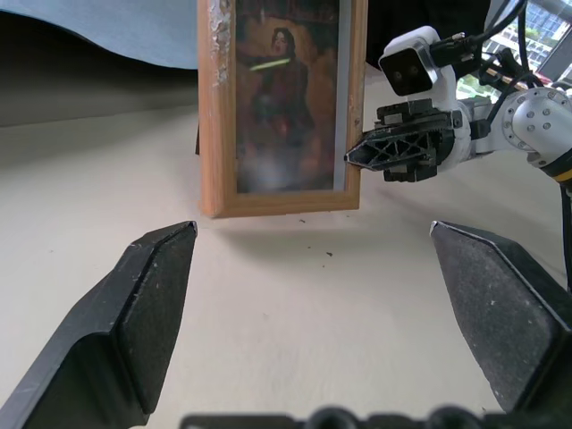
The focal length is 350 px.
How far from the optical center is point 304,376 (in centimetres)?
18.2

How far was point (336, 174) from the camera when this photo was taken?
0.265 meters

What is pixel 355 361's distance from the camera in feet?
0.648

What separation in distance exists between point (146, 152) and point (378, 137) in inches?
7.24

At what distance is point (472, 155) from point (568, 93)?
0.110m

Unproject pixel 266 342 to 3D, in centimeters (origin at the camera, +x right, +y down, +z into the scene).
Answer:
(-1.0, 6.9, 19.0)

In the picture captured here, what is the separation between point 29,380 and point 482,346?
8.5cm

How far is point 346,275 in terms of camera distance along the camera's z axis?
0.820 ft

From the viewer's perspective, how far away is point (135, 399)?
0.219 feet

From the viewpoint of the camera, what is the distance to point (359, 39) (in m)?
0.248

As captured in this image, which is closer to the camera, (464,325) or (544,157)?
(464,325)

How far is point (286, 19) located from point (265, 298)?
181 millimetres

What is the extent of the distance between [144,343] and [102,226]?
0.170 metres

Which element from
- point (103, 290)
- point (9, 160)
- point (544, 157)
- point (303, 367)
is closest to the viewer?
point (103, 290)

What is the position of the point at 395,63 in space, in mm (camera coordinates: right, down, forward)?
(89, -124, 285)

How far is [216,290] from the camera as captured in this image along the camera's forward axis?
0.680 ft

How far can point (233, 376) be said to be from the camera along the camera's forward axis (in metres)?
0.171

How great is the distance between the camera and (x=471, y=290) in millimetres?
80

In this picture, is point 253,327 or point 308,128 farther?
point 308,128

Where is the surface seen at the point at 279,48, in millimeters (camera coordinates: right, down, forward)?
(-4, -111, 232)

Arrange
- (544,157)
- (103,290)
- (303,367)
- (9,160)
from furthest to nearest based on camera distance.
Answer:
1. (544,157)
2. (9,160)
3. (303,367)
4. (103,290)

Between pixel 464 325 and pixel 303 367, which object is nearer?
pixel 464 325
